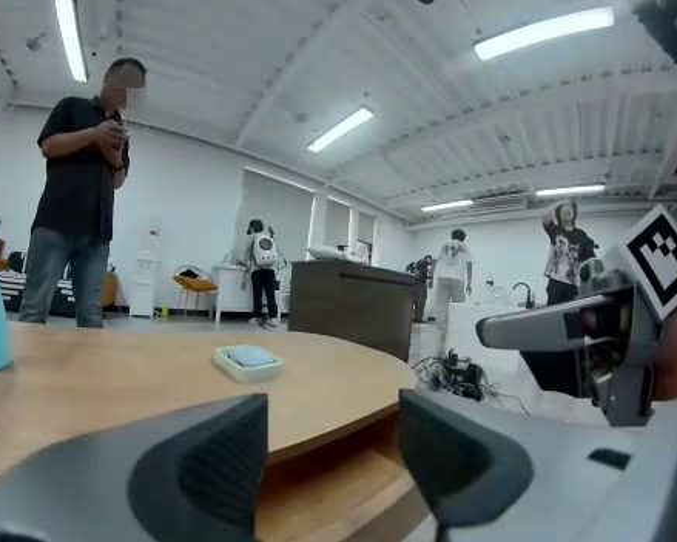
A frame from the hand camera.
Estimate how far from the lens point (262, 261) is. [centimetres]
Roughly 293.9 centimetres.
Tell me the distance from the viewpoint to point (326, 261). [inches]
Roughly 47.2 inches.
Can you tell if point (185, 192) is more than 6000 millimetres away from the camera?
No.
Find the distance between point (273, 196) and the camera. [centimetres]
Roughly 395.8 centimetres.
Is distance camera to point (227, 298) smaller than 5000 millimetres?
Yes.
